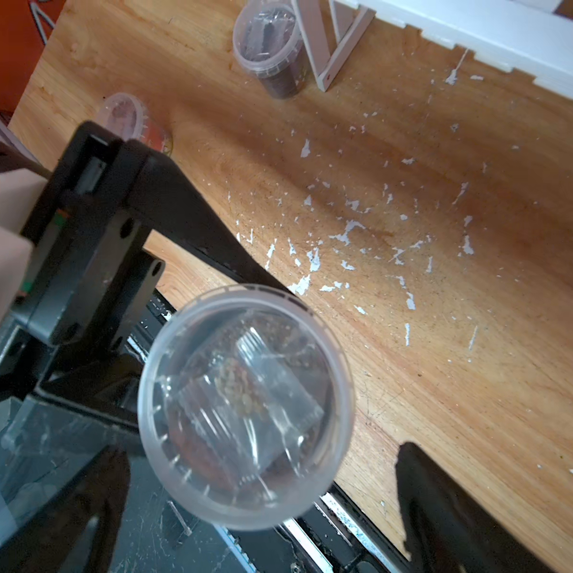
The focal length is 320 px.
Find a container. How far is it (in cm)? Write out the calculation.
Location: (270, 52)
Edges: (236, 57), (302, 40)
Span in pixels = sqrt((302 - 236)**2 + (57 - 40)**2) = 68 px
Physical span ~ 6.4 cm
Depth = focal length * physical span / span in pixels = 320 * 6.4 / 68 = 30.1 cm
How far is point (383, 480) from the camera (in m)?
0.295
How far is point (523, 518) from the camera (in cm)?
25.5
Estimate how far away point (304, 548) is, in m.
0.318
